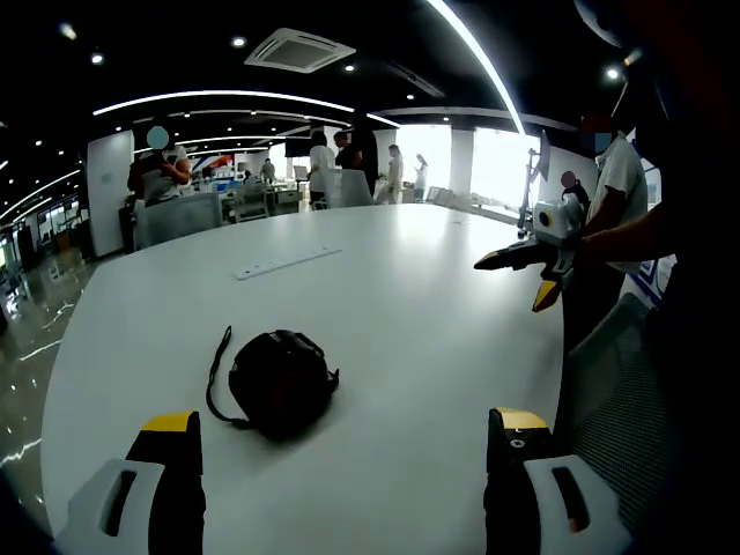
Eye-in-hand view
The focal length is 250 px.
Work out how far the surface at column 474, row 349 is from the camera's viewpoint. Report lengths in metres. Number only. 0.309
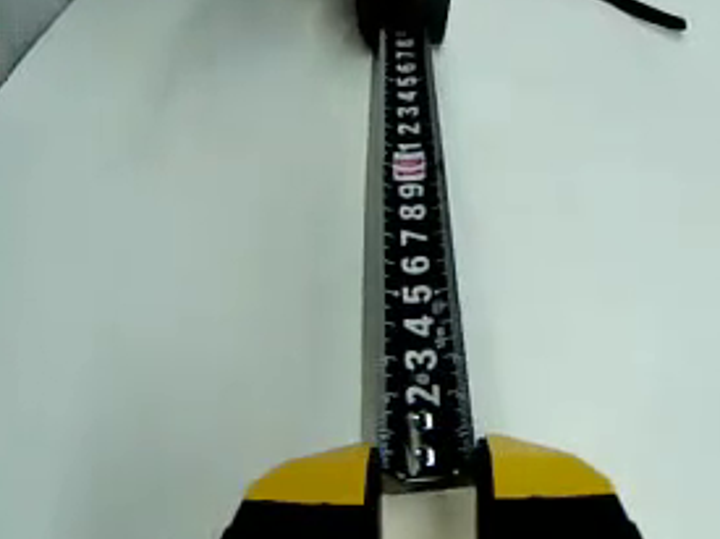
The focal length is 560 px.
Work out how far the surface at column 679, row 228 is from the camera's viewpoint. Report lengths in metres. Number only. 0.170
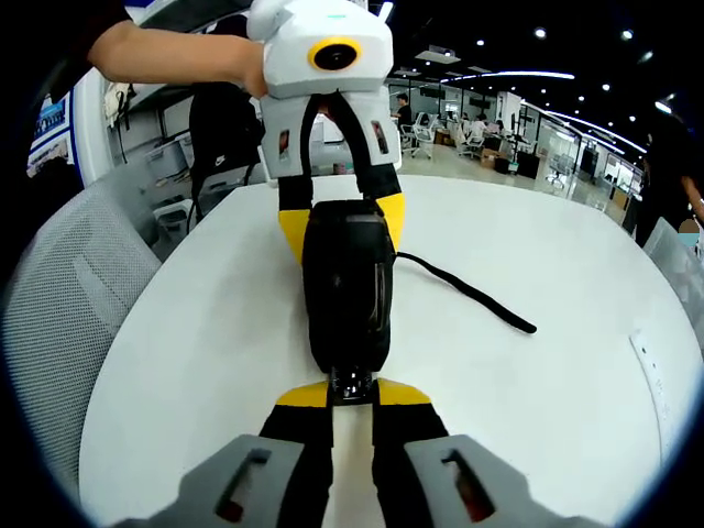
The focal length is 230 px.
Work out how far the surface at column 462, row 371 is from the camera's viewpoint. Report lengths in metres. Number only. 0.134
